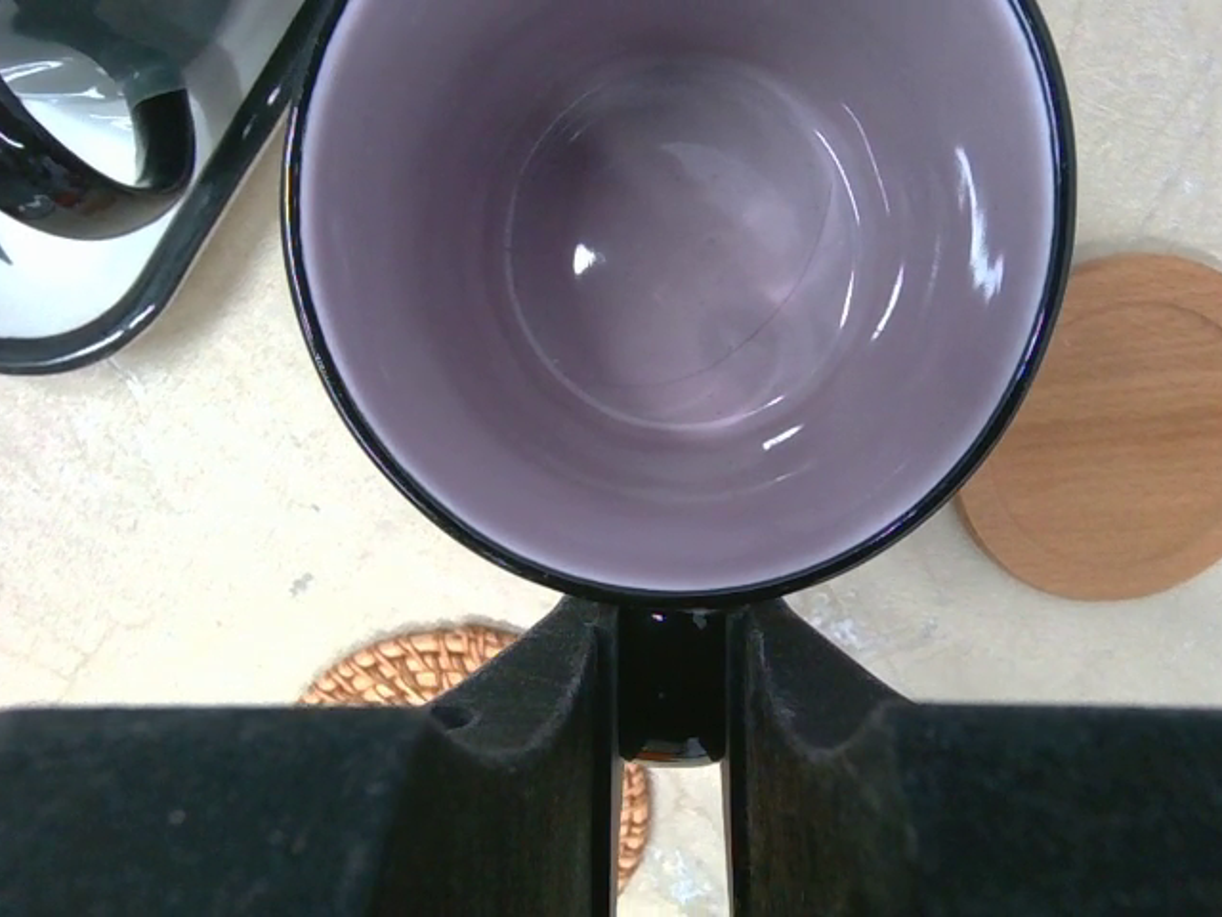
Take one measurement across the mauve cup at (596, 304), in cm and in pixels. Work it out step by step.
Actual span: about 8.8 cm
Edges: (298, 304), (1056, 304)
Span in pixels = 1056 - 298 = 758 px
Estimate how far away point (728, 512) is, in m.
0.12
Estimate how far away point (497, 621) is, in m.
0.23
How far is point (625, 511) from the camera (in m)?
0.12
